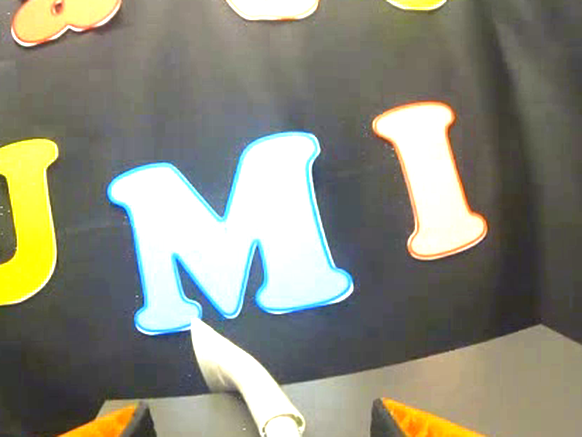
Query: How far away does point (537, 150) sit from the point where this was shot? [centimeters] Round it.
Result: 75
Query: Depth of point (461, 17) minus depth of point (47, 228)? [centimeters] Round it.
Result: 11
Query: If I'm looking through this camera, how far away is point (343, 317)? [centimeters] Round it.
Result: 72
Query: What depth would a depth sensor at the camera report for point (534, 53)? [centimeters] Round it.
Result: 75
